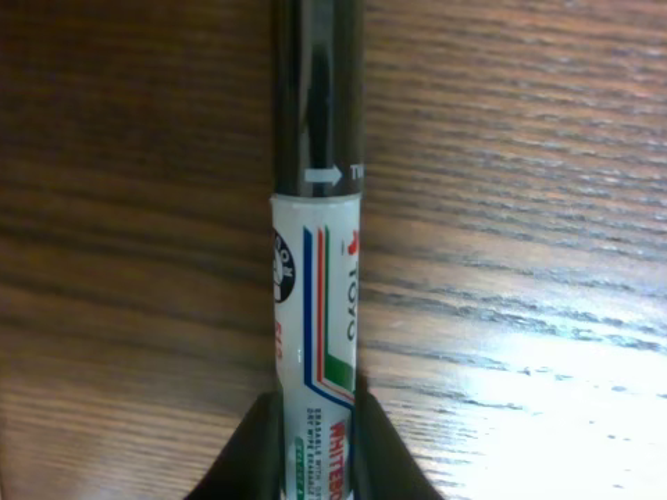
<question>Determine whether the spot at <535, 164> is positioned at a distance of less than 16 centimetres from the camera.</question>
<answer>yes</answer>
<question>How much distance separates the camera from the spot at <331, 246>? (in centimeters)</question>
<answer>around 7.7 centimetres</answer>
<question>how far away is the spot at <368, 175> from the spot at <331, 246>
(in centimeters)</question>
<answer>around 1.7 centimetres</answer>
<question>Is the spot at <177, 427> farther from the camera than the spot at <626, 82>?</question>
<answer>yes</answer>
<question>What depth would a depth sensor at the camera report for the spot at <368, 175>? (in centimeters)</question>
<answer>around 8.4 centimetres</answer>
<question>How far is the spot at <377, 243> from me, looking through this camera? (in centimeters)</question>
<answer>around 8.8 centimetres</answer>
<question>Estimate how far from the lens the spot at <523, 122> is. (in centimeters)</question>
<answer>around 8.0 centimetres</answer>
<question>How far is the spot at <535, 164> away from the spot at <177, 427>? (in centimeters)</question>
<answer>around 9.4 centimetres</answer>
